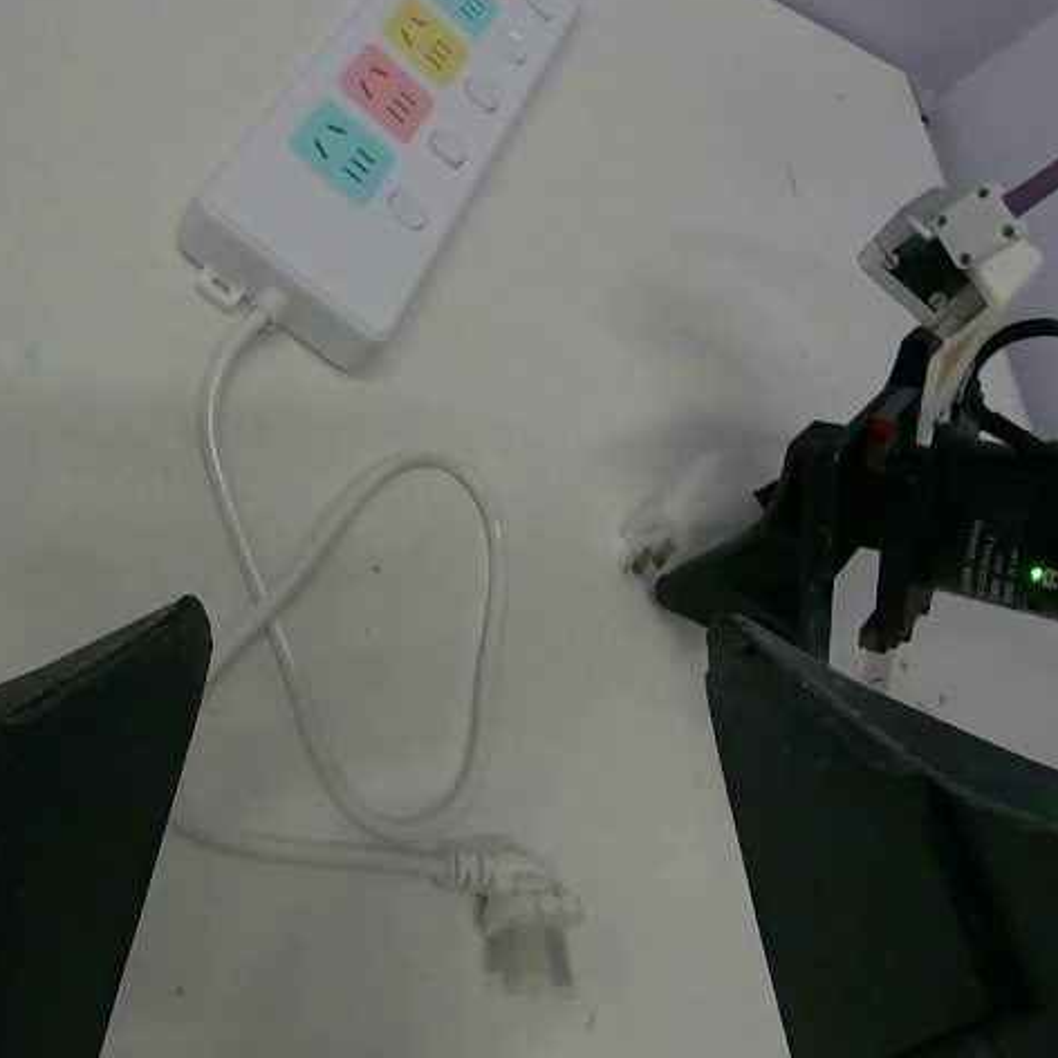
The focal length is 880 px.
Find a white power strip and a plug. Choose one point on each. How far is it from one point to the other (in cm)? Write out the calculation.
White power strip: at (335, 207), depth: about 31.3 cm
Plug: at (702, 507), depth: about 38.2 cm
Offset in the image plane: about 18.2 cm
Depth offset = 38.2 - 31.3 = 6.9 cm
Total distance = sqrt(offset in the image plane^2 + depth offset^2) = sqrt(18.2^2 + 6.9^2) = 19.5 cm
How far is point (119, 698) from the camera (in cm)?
11.5
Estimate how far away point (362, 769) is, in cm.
29.0
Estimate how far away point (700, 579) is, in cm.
35.3
